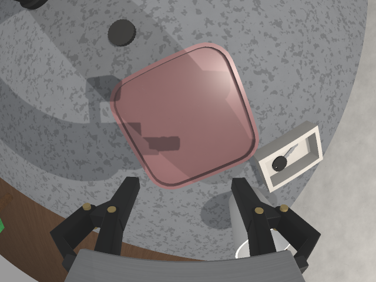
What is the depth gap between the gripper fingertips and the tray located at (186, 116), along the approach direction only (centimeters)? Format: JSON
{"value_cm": 13.2}
